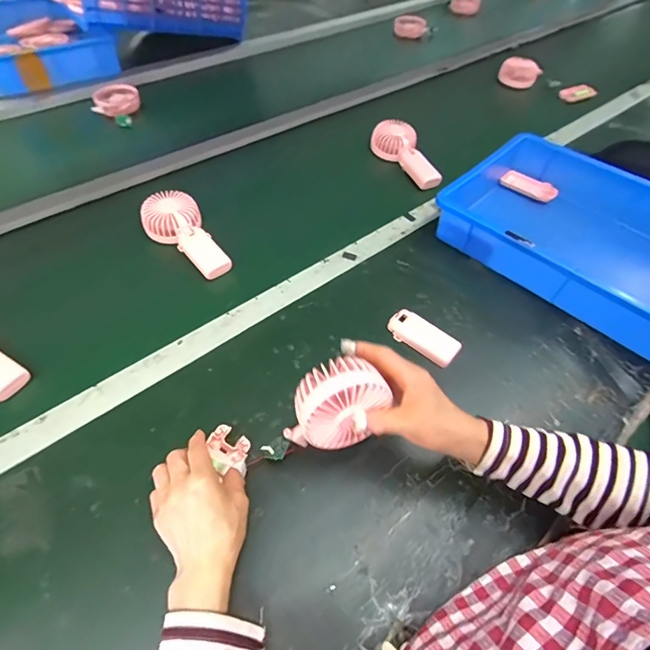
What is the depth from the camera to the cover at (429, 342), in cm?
55.1
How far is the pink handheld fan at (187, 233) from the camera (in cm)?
64.8
